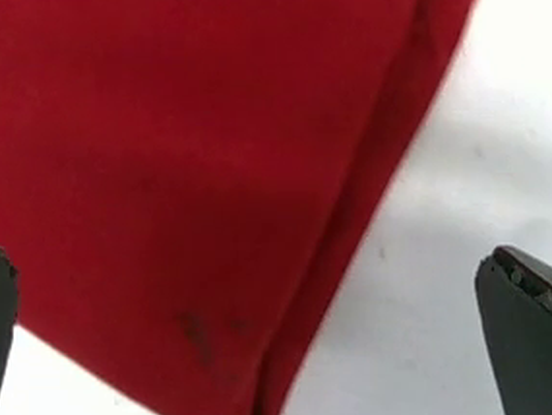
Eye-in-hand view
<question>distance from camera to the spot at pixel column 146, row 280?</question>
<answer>It's roughly 10 inches from the lens.</answer>
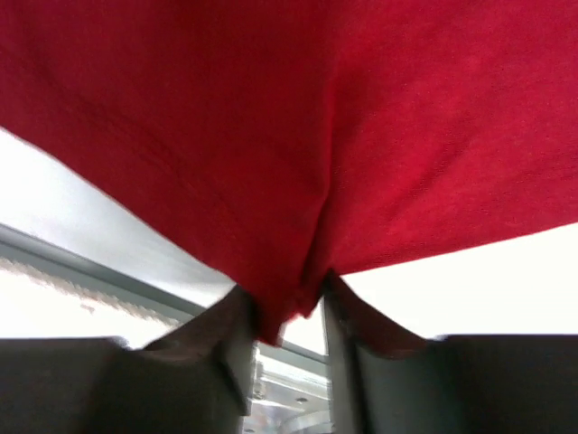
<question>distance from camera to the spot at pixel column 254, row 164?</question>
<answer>It's roughly 4 inches from the lens.</answer>
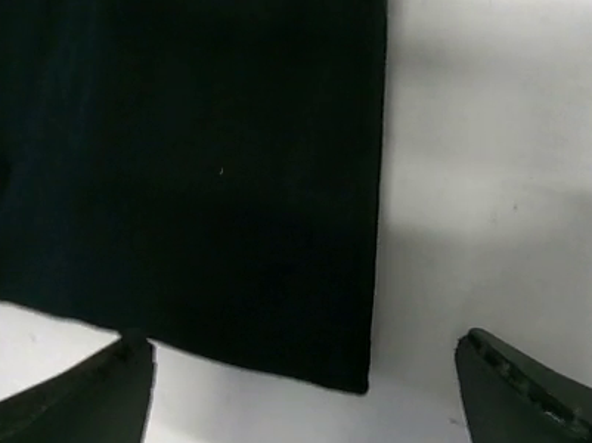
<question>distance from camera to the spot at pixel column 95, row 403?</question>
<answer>It's roughly 4 inches from the lens.</answer>
